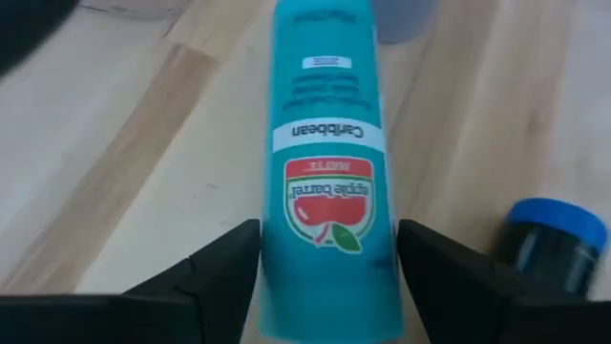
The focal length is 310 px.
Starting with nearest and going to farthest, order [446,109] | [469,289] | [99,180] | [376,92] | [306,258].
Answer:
[469,289] → [306,258] → [376,92] → [99,180] → [446,109]

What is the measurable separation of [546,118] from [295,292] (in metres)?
0.167

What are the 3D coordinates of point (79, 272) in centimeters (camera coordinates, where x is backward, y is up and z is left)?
(-13.0, -4.2, 9.7)

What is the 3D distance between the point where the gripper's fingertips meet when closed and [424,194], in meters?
0.062

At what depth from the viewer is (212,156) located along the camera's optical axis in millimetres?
150

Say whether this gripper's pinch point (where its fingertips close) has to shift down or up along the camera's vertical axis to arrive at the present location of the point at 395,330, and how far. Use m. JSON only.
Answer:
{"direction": "down", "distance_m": 0.028}

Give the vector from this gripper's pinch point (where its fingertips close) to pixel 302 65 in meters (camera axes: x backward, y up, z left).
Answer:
(-0.004, 0.059, 0.012)

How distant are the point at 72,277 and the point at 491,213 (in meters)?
0.190

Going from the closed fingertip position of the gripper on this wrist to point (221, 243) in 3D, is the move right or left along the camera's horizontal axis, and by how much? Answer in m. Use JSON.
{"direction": "left", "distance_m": 0.033}

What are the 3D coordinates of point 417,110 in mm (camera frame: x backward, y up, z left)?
(-164, 34, -59)

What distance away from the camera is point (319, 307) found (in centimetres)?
8.8

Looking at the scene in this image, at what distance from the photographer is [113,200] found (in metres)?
0.141

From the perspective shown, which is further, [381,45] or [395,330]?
[381,45]

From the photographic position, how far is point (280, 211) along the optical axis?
0.098 meters

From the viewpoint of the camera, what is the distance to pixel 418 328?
129 millimetres

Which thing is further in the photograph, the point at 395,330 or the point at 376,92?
the point at 376,92

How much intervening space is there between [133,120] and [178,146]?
0.091 ft

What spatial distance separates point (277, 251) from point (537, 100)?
0.168 metres

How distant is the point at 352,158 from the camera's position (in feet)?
0.332

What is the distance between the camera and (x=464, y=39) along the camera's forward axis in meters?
0.181

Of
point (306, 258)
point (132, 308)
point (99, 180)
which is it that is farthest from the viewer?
point (99, 180)

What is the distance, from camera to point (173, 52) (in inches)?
6.60

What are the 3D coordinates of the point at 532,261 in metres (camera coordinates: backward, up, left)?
(-0.113, -0.032, -0.083)

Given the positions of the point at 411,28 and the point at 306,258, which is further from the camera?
the point at 411,28

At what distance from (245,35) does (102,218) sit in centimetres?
11.9

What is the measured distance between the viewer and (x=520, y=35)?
0.184 metres

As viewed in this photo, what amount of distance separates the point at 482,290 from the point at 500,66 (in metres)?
0.159
